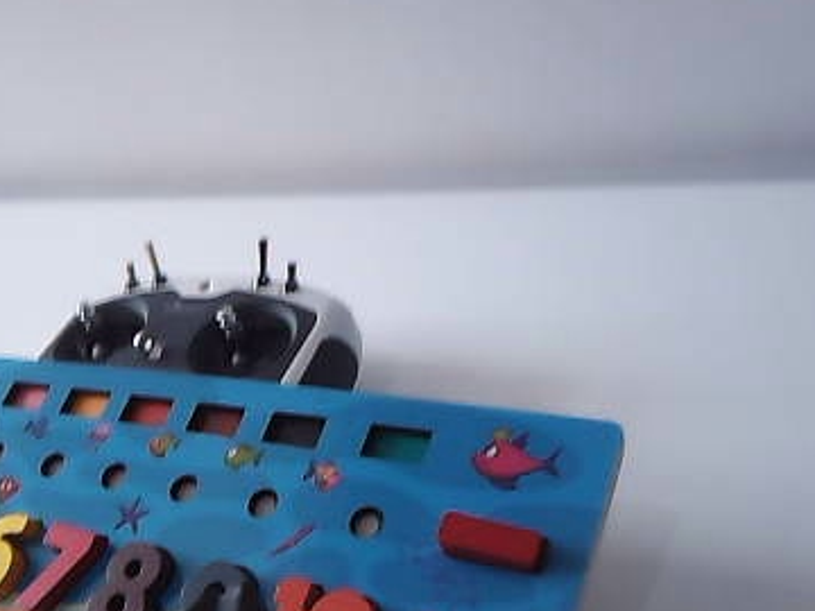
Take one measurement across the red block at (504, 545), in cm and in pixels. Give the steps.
True size ~ 3.4 cm
Edge pixels: (440, 531), (544, 554)
Size in pixels = sqrt((544 - 440)**2 + (554 - 531)**2) = 107 px
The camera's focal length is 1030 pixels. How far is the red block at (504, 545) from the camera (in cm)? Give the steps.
Distance from the camera = focal length * true size / size in pixels = 1030 * 3.4 / 107 = 32.7 cm
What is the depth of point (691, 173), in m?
0.597
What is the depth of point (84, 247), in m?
0.744
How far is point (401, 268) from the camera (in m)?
0.614
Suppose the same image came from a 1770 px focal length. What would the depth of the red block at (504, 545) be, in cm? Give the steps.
Distance from the camera = focal length * true size / size in pixels = 1770 * 3.4 / 107 = 56.2 cm
